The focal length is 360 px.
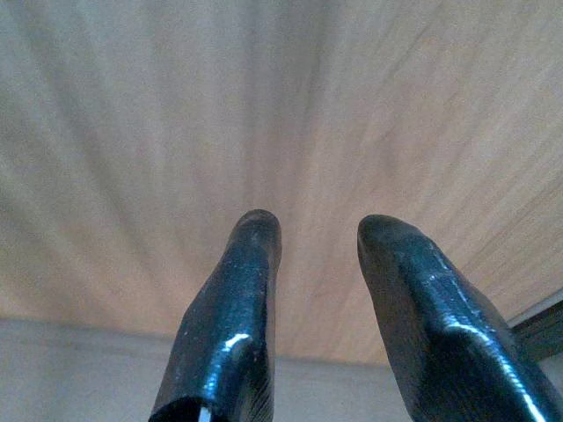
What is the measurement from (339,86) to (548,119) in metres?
0.14

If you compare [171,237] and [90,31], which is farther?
[171,237]

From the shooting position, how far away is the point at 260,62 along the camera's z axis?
21.7cm

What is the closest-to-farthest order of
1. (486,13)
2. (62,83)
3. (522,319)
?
1. (486,13)
2. (62,83)
3. (522,319)

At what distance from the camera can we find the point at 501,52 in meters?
0.20

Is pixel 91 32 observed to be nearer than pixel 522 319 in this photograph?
Yes

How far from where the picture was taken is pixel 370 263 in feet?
0.29

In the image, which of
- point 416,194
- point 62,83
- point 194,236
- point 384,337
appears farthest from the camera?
point 194,236

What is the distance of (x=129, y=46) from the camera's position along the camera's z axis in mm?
217

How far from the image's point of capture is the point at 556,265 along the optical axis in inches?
14.50

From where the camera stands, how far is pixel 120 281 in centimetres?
50.6

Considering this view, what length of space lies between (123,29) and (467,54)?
0.20 metres

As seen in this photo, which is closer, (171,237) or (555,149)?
(555,149)

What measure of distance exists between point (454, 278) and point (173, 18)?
20.5cm

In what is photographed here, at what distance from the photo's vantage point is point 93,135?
28.1cm

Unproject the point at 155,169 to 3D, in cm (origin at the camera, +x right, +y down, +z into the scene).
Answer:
(-11.1, -3.1, 30.4)

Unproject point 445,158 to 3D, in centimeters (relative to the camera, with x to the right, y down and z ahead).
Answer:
(12.1, -3.5, 26.3)

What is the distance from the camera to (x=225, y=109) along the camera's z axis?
247 millimetres

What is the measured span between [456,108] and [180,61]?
0.592 ft

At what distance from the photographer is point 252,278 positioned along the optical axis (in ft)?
0.21

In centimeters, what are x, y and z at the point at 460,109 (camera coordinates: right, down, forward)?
(11.6, -6.3, 22.9)

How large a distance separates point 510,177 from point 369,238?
244 millimetres

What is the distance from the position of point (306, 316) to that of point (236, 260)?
48.9cm
